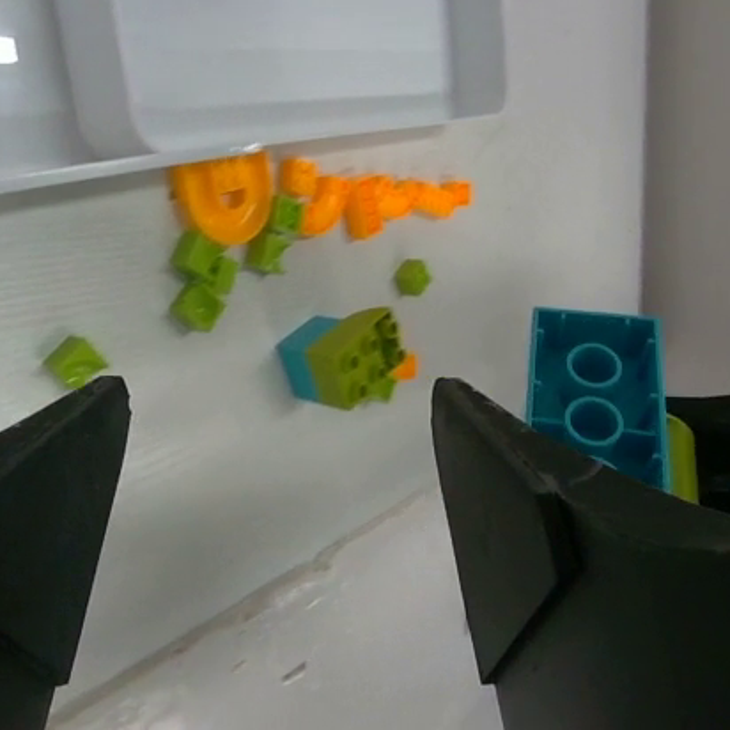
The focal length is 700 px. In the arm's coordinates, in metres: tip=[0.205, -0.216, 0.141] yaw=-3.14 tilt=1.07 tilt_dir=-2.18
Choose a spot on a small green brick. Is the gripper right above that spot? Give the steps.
Small green brick: at (73, 362)
Where the gripper would land: (16, 337)
Error right in the picture: about 0.018 m
Error up in the picture: about -0.010 m
Picture right, in the arm's axes = (cos(yaw), sin(yaw)) = (cos(-3.14), sin(-3.14)) = (-1.000, -0.002)
Picture up, in the arm's axes = (-sin(yaw), cos(yaw)) = (0.002, -1.000)
Move = error right * picture right + error up * picture up = 0.018 * (-1.000, -0.002) + (-0.010) * (0.002, -1.000) = (-0.018, 0.010) m
New position = tip + move = (0.205, -0.216) + (-0.018, 0.010) = (0.187, -0.206) m
Distance to move = sqrt((-0.018)^2 + 0.010^2) = 0.021 m
Lined up (within 0.02 m)? 0.021 >= 0.02, so no
